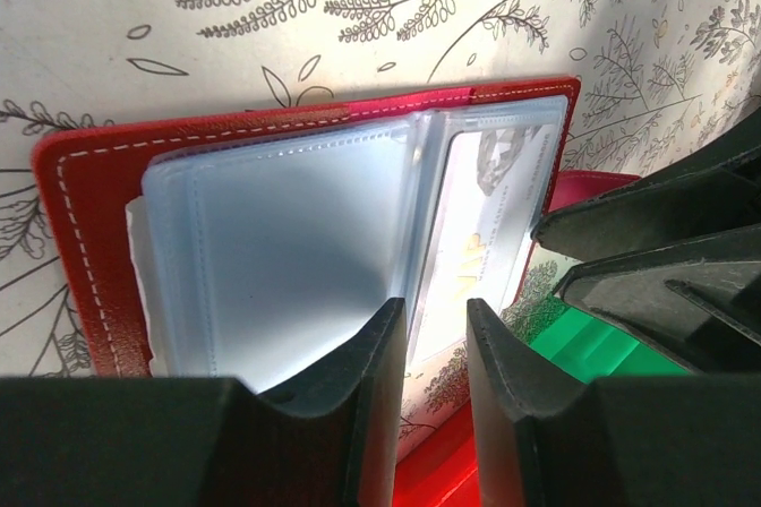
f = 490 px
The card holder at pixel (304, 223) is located 2 inches from the end effector's fingertips.
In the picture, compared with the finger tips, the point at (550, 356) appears lower.
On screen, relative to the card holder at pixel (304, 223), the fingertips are lower.
